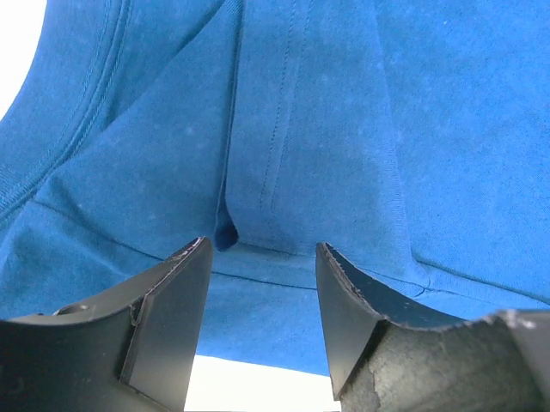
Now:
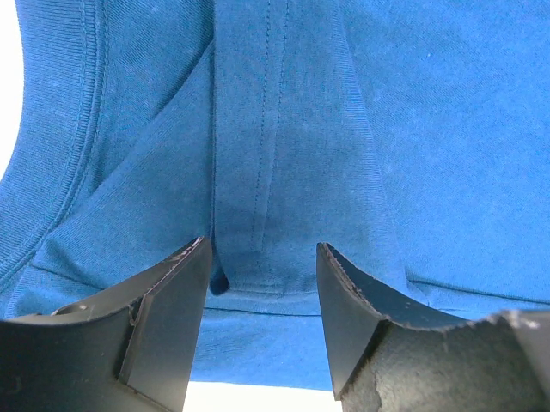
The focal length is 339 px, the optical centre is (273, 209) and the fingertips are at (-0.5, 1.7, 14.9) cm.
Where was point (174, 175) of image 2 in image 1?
[192, 116]
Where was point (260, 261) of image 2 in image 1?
[269, 218]
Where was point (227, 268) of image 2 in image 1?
[236, 220]
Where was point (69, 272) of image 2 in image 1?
[71, 212]
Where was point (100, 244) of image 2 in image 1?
[106, 185]
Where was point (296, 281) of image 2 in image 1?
[304, 243]
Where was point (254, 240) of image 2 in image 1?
[264, 197]
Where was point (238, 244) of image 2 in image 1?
[248, 198]
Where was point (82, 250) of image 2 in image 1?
[87, 191]
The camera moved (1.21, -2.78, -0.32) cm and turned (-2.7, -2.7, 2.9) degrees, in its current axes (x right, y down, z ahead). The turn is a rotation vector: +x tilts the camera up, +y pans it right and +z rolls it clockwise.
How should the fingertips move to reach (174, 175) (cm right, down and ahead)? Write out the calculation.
Match in image 1: (192, 116)
Lens distortion: small
Corrected for the turn = (192, 116) rotated by (2.7, 2.7, -2.9) degrees = (203, 104)
Disparity in y = 104 - 175 = -71 px
Pixels from centre = 104 - 209 = -105 px
Depth = (focal length * move down - pixels from centre * move ahead) / disparity = (339 * (-2.78) - (-105) * (-0.32)) / (-71) = (-942.42 - 33.6) / (-71) = -976.02 / (-71) = 13.7 cm
Right of the camera = (x - centre x) * depth / focal length = (174 - 273) * 13.7 / 339 = -4.0 cm
Down from the camera = (y - centre y) * depth / focal length = (175 - 209) * 13.7 / 339 = -1.4 cm
From the fingertips = (right, down, depth) - fingertips = (-4.0, -1.4, 13.7) - (-0.5, 1.7, 14.9) = (-3.5, -3.1, -1.2) cm
Between the fingers? no
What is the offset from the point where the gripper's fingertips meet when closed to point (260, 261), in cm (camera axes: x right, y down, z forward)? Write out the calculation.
Match in image 1: (269, 218)
Lens distortion: small
Corrected for the turn = (269, 218) rotated by (2.7, 2.7, -2.9) degrees = (285, 202)
Disparity in y = 202 - 261 = -59 px
Pixels from centre = 202 - 209 = -7 px
Depth = (focal length * move down - pixels from centre * move ahead) / disparity = (339 * (-2.78) - (-7) * (-0.32)) / (-59) = (-942.42 - 2.24) / (-59) = -944.66 / (-59) = 16.0 cm
Right of the camera = (x - centre x) * depth / focal length = (260 - 273) * 16.0 / 339 = -0.6 cm
Down from the camera = (y - centre y) * depth / focal length = (261 - 209) * 16.0 / 339 = 2.5 cm
From the fingertips = (right, down, depth) - fingertips = (-0.6, 2.5, 16.0) - (-0.5, 1.7, 14.9) = (-0.1, 0.8, 1.1) cm
Between the fingers? maybe
